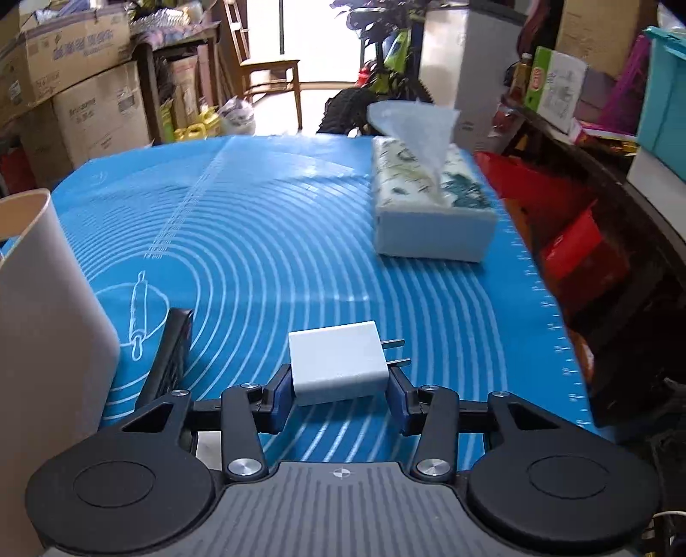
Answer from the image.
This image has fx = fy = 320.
Q1. Point to a blue mat.
A1. (257, 236)

Q2. What distance is the spot at pixel (463, 91) from the camera at in cm? Leave out the unit.
A2. 102.9

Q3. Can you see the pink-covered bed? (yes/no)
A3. No

Q4. Where in the image do you see the white plug charger, and how far from the camera (in cm)?
A4. (337, 364), 13.6 centimeters

Q5. Estimate, in the real 3D scene, the distance from the spot at pixel (120, 278) to the tissue box near (429, 214). [cm] Leave out the unit.
A5. 26.5

